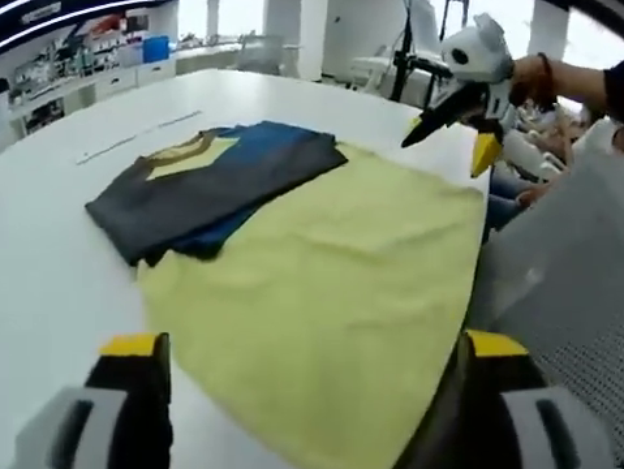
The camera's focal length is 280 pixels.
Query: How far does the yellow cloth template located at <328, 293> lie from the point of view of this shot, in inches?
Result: 8.0 in
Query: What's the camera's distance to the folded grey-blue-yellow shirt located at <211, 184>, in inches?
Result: 11.7 in
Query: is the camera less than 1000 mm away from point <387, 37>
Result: no
